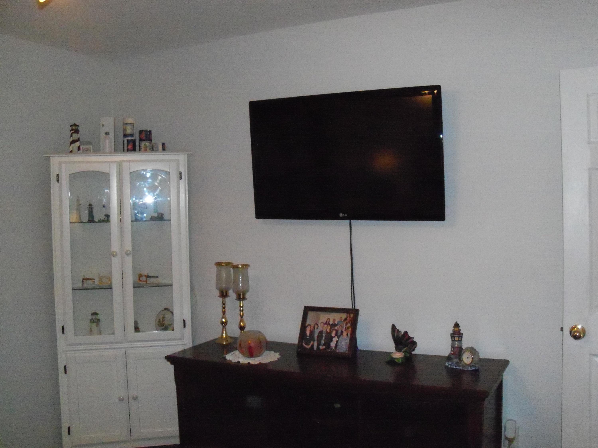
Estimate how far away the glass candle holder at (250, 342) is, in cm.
293.0
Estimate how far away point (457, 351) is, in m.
2.59
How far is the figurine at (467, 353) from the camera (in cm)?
263.0
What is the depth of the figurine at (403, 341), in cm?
278.5
